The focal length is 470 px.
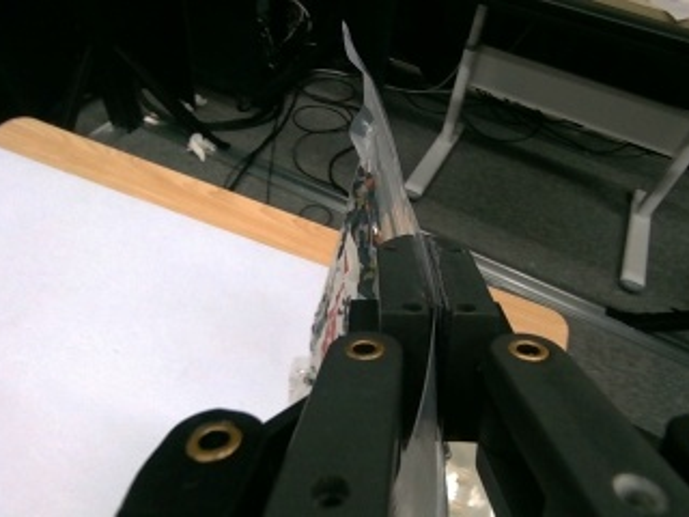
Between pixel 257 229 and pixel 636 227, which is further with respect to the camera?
pixel 636 227

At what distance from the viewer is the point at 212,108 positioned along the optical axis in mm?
1770

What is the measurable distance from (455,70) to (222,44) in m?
0.871

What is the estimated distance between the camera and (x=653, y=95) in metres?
1.340

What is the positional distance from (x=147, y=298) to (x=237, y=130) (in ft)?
4.361

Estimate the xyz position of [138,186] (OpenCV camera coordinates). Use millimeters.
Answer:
(-260, -92, 615)

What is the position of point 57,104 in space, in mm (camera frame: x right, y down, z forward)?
(-881, -475, 1498)

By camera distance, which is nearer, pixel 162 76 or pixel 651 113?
pixel 651 113

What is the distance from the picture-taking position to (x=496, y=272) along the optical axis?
4.430ft

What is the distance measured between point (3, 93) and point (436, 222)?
1.274m

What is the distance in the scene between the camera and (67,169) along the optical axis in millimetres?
629

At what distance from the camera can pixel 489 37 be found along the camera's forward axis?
4.904 feet

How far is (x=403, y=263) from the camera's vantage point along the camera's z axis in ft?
0.323

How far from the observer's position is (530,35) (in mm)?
1447

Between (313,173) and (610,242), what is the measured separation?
3.284 ft

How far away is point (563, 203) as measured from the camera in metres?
1.561

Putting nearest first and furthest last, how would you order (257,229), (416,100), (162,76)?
(257,229), (162,76), (416,100)
